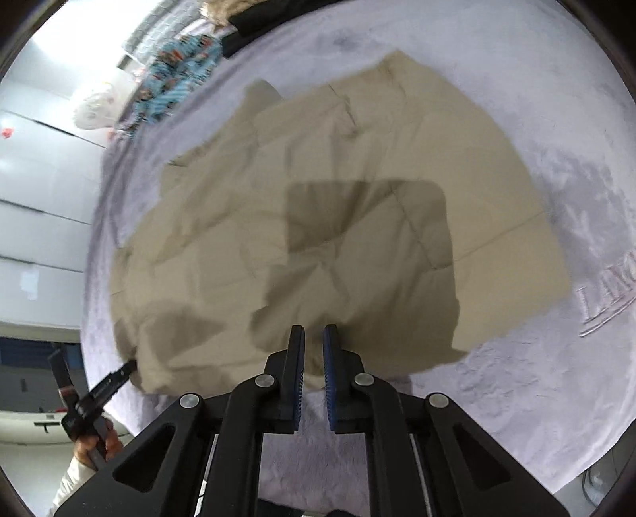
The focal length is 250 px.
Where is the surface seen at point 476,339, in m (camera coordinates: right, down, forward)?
(0.106, 0.045, 0.132)

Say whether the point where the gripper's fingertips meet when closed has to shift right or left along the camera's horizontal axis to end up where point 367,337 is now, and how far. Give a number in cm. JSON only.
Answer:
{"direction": "right", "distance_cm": 3.2}

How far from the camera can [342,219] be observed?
0.168 metres

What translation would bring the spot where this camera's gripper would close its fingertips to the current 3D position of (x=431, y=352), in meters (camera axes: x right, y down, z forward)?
(0.075, 0.017, 0.013)

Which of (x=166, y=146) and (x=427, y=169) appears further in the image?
(x=166, y=146)

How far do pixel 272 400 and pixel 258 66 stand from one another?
525 mm

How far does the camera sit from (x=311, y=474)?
0.512 feet

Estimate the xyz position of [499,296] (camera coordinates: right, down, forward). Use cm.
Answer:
(12.0, 1.6, 12.7)

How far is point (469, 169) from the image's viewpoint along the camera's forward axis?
0.469ft

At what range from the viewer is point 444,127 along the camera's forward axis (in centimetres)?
15.2

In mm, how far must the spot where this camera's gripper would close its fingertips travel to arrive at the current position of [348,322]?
34

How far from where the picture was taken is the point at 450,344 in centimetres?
13.8

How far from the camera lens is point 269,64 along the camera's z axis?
0.329 metres

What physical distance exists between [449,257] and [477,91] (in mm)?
200

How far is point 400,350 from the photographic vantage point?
0.488ft

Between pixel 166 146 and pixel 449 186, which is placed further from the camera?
pixel 166 146

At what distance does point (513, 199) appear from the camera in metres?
0.127

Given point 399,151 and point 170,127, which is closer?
point 399,151

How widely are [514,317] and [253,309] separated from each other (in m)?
0.187

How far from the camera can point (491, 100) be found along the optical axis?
154 millimetres

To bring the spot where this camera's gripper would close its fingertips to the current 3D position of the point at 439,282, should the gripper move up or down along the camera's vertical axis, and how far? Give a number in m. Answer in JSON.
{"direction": "up", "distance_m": 0.030}

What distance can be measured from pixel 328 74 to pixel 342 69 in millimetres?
21

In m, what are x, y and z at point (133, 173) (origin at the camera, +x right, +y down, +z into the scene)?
(-0.548, -0.296, 0.544)

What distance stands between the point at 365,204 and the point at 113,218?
0.721 meters
